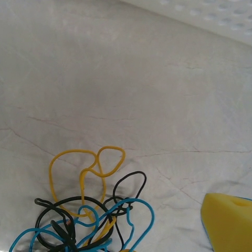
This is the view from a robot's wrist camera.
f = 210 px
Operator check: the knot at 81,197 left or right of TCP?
Left.
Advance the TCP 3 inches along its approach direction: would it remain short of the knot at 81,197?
No.
